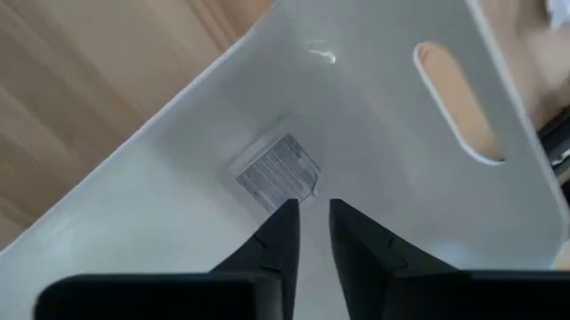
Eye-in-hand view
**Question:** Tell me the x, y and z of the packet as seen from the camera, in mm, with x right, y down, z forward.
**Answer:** (-7, 5, 159)

